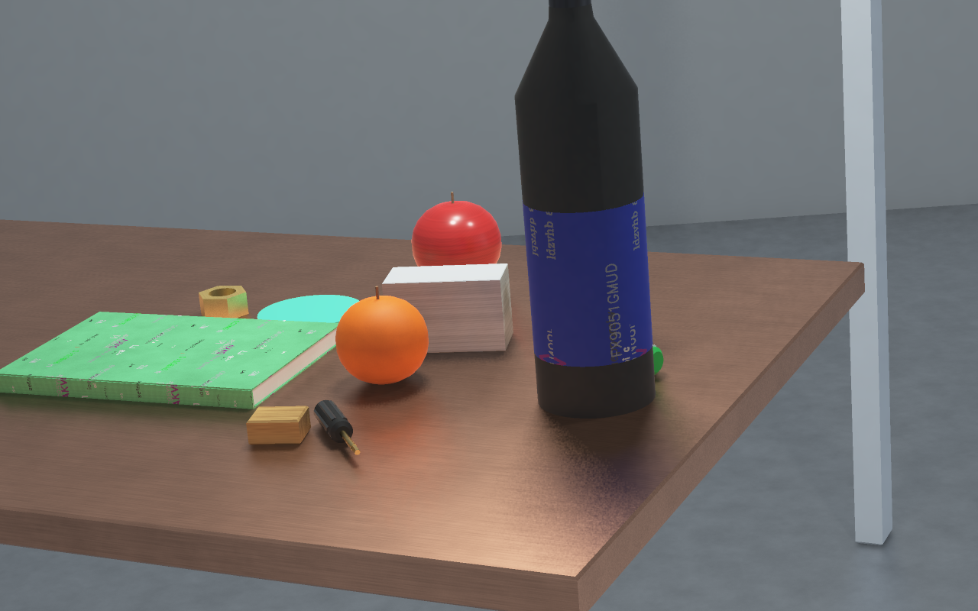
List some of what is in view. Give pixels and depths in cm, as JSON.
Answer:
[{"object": "nut", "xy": [224, 302], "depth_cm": 175.8}, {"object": "screwdriver", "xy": [335, 423], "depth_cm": 145.1}]

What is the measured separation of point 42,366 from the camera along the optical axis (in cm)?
163.1

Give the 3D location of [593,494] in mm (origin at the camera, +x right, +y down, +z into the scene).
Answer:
(69, 125, 1332)

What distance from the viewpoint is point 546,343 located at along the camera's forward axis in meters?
1.465

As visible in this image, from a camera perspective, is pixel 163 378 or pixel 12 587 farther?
pixel 12 587

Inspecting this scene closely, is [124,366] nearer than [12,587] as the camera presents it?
Yes

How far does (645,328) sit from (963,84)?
3.261 metres

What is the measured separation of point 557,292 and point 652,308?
27.4 cm

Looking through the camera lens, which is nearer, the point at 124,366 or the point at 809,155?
the point at 124,366

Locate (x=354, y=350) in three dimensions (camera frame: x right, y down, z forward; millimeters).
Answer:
(-102, 34, 1542)

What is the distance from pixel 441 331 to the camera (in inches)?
64.12

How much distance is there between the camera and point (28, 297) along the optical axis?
1.883 m

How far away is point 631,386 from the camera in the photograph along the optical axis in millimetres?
1466

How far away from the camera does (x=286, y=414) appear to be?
147.0 centimetres

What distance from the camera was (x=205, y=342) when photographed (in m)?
1.658

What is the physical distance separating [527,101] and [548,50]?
0.128 ft

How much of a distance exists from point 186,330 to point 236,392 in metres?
0.169

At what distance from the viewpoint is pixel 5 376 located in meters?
1.621
